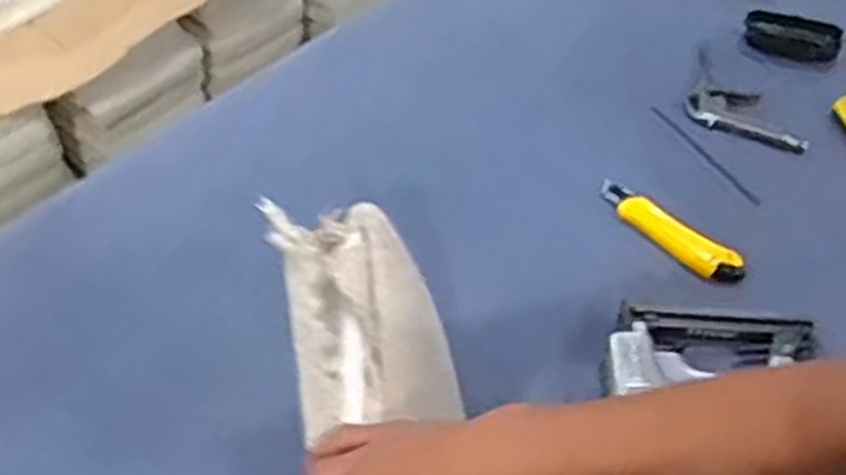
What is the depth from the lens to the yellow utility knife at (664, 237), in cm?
93.8
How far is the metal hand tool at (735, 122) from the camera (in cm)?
101.7
